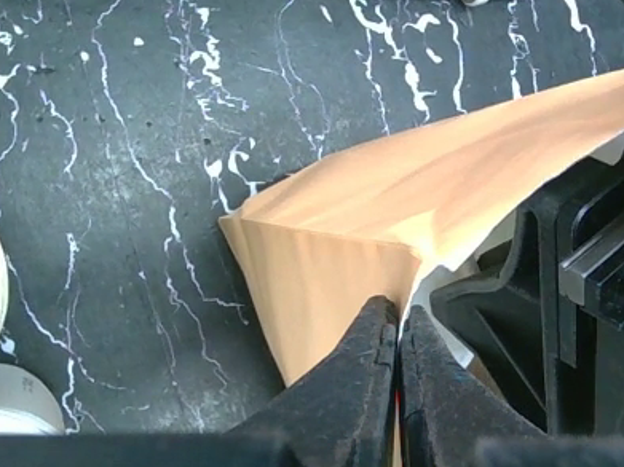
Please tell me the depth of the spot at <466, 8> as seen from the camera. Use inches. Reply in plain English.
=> Estimated at 16 in.
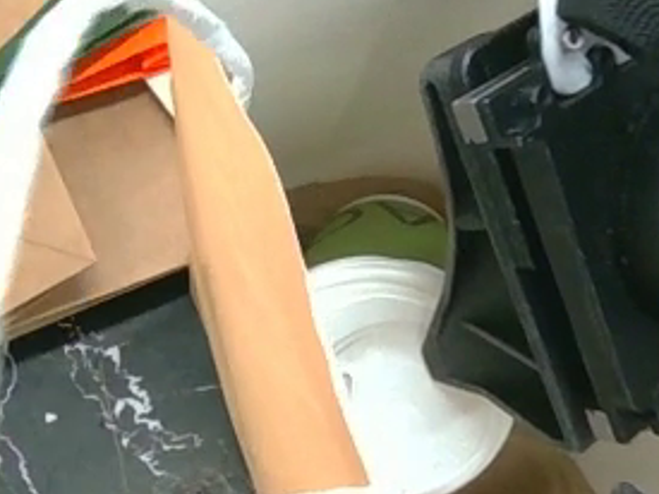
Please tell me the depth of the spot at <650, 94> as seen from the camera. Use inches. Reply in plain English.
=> Estimated at 8 in.
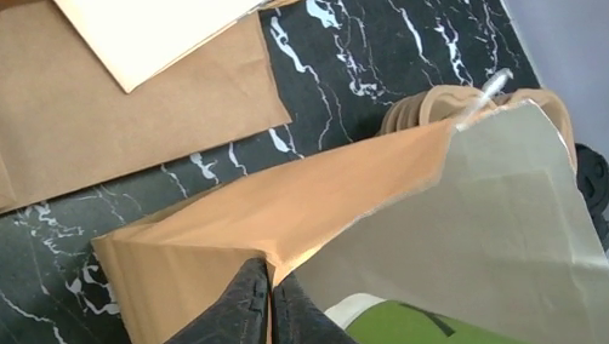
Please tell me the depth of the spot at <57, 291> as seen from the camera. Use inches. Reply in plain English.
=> Estimated at 13 in.
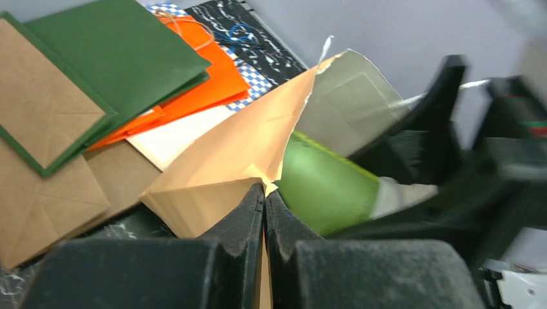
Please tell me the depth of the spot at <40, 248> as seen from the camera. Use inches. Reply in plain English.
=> Estimated at 11 in.
